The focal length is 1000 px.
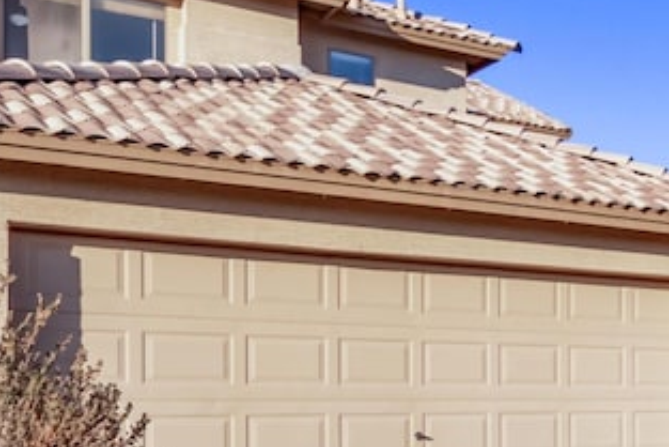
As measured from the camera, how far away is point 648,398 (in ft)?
36.0

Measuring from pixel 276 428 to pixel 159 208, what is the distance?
7.26ft

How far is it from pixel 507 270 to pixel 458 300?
665 mm

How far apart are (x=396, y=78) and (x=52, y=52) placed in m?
5.98

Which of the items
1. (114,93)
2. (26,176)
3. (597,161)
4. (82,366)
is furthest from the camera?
(597,161)

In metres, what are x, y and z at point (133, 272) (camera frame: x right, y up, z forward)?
(-1.69, -0.41, 8.32)

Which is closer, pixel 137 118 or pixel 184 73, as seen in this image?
pixel 137 118

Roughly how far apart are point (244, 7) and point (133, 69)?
9.34ft

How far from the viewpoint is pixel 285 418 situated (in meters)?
8.86

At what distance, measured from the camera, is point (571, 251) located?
10.4 meters

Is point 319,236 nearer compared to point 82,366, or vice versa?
point 82,366

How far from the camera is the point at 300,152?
29.5 ft

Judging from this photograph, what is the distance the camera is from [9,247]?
7.75m

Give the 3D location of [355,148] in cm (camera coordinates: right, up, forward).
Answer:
(21, 73, 975)

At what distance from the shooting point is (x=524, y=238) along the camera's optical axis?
33.3 ft

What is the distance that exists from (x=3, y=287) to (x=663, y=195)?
27.9 feet

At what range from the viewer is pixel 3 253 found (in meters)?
7.59

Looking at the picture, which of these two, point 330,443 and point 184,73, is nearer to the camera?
point 330,443

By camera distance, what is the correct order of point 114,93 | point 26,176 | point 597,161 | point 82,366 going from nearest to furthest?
point 82,366, point 26,176, point 114,93, point 597,161

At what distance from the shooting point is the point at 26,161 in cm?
761

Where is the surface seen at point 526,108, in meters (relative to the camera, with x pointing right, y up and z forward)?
(3.89, 2.34, 20.39)

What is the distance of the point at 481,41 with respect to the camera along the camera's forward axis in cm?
1620

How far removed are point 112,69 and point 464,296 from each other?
14.4 feet
